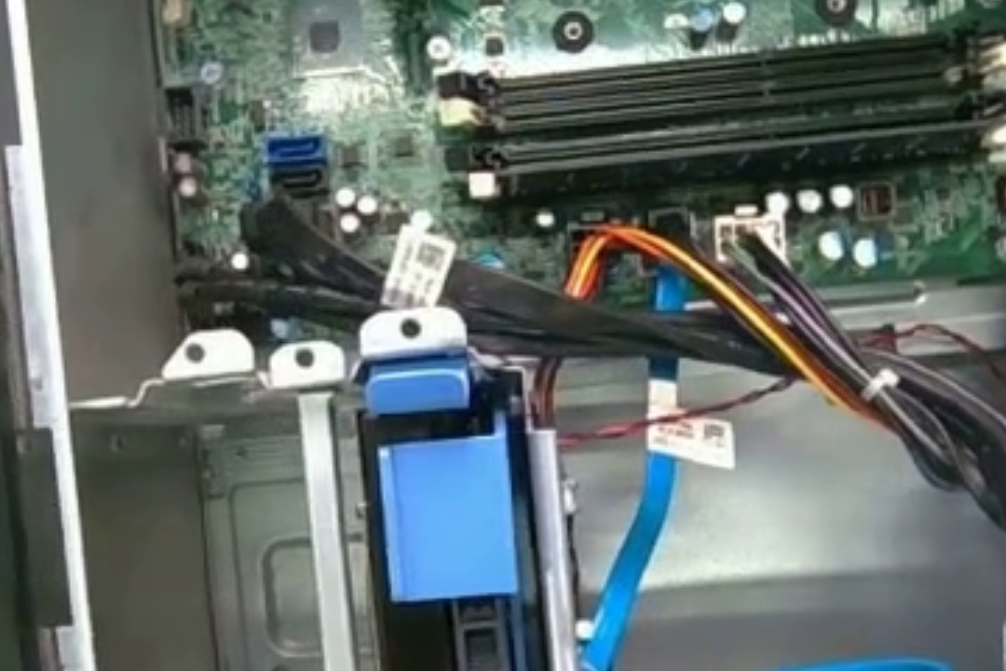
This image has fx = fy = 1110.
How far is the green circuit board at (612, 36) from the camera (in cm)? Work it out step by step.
True size ≈ 21.6 cm
Edges: (160, 36), (909, 36)
Apparent size = 909 - 160 = 749 px
Depth = focal length · true size / apparent size = 1110 · 21.6 / 749 = 32.0 cm
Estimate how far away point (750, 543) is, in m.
0.342
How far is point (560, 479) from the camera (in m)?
0.197
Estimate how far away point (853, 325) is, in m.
0.326
